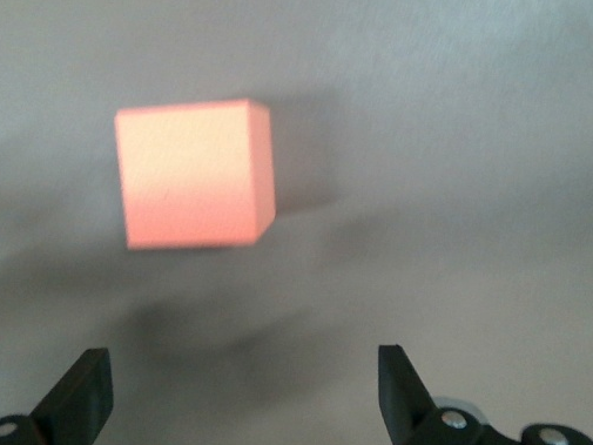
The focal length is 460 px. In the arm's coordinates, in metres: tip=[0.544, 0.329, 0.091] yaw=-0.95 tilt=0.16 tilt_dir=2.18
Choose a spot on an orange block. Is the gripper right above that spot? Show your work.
Orange block: at (196, 173)
Spot straight below the gripper: (281, 275)
Offset right in the picture: about -0.028 m
Offset up in the picture: about 0.063 m
Picture right, in the arm's axes = (cos(yaw), sin(yaw)) = (cos(-0.95), sin(-0.95)) = (0.582, -0.813)
Picture up, in the arm's axes = (-sin(yaw), cos(yaw)) = (0.813, 0.582)
Move = offset right * picture right + offset up * picture up = -0.028 * (0.582, -0.813) + 0.063 * (0.813, 0.582) = (0.035, 0.059) m
Target = tip + move = (0.544, 0.329) + (0.035, 0.059) = (0.579, 0.388) m
Distance to move = sqrt(0.035^2 + 0.059^2) = 0.069 m
Lined up (within 0.02 m)? 0.069 >= 0.02, so no
